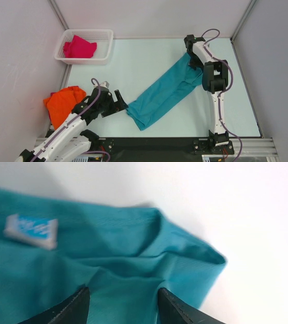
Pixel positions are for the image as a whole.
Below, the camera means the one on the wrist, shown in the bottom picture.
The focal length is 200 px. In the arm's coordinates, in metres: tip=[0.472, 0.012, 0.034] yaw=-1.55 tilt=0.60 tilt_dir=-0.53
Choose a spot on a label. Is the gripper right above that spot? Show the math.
Label: at (31, 229)
Where the gripper would land: (120, 289)
Offset right in the image ≈ -0.055 m
Offset up in the image ≈ 0.048 m
Image right, in the arm's axes = (cos(yaw), sin(yaw)) = (cos(-1.55), sin(-1.55)) = (0.021, -1.000)
Image up, in the arm's axes = (-sin(yaw), cos(yaw)) = (1.000, 0.021)
Move = offset right * image right + offset up * image up = -0.055 * (0.021, -1.000) + 0.048 * (1.000, 0.021) = (0.047, 0.056) m
New position = tip + move = (0.472, 0.012) + (0.047, 0.056) = (0.519, 0.068) m
Distance to move = sqrt(0.047^2 + 0.056^2) = 0.073 m
Lined up (within 0.02 m)? 0.073 >= 0.02, so no
